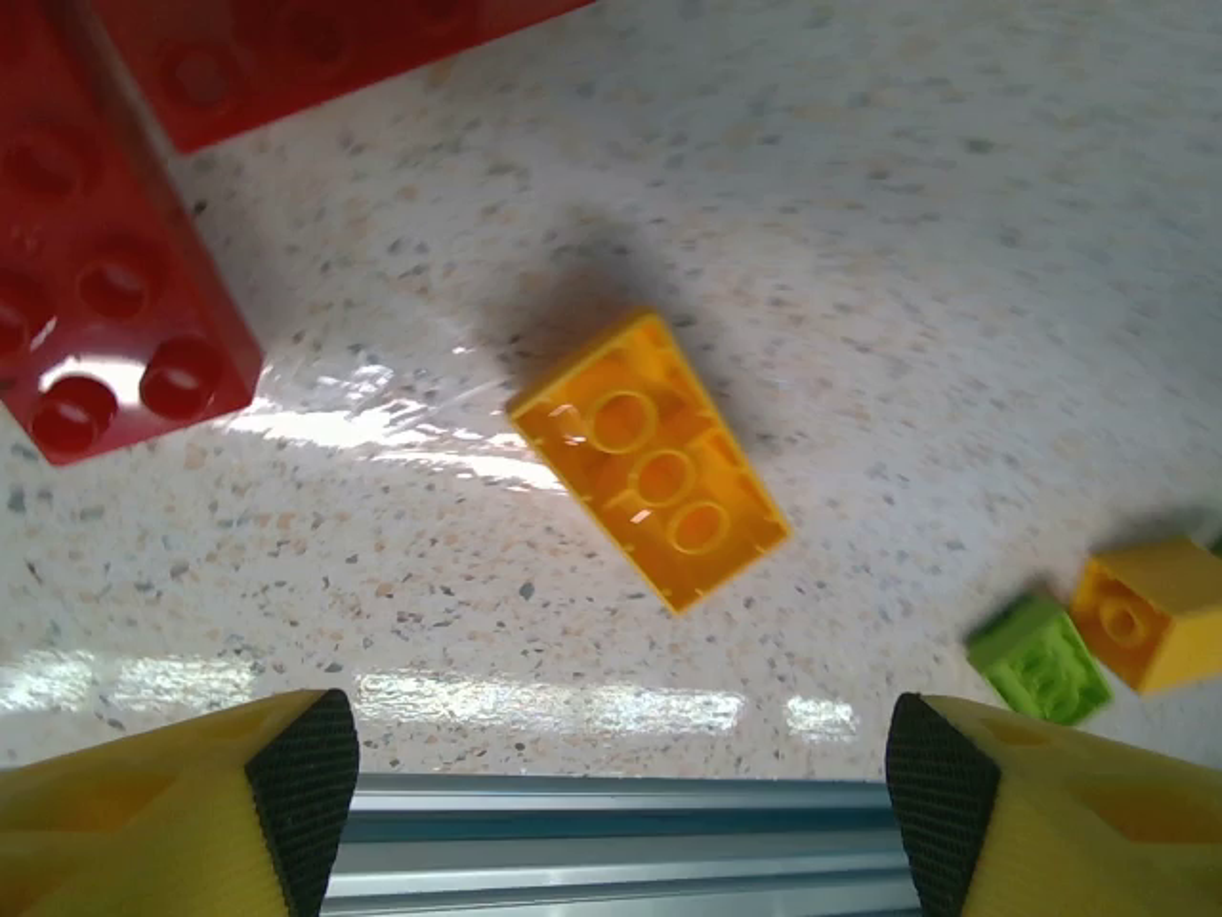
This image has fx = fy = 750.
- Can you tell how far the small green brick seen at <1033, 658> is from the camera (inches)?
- Somewhere near 9.2 inches.
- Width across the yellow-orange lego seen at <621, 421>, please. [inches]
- 1.2 inches, roughly.
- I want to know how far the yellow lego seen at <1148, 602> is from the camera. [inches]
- About 8.5 inches from the camera.
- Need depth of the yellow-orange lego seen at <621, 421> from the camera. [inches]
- Close to 5.4 inches.
